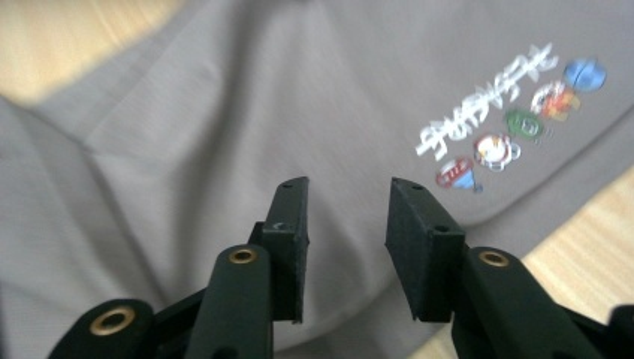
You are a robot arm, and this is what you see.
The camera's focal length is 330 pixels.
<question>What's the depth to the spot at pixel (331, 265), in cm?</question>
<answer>Roughly 13.5 cm</answer>
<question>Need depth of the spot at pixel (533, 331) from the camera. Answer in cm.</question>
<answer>Roughly 4.9 cm</answer>
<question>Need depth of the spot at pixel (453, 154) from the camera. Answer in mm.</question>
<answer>Roughly 158 mm</answer>
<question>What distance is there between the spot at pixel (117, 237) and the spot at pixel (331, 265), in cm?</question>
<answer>Roughly 9.5 cm</answer>
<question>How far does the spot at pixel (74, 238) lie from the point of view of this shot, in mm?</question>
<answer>Roughly 143 mm</answer>
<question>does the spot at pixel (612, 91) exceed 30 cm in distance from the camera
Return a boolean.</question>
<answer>False</answer>
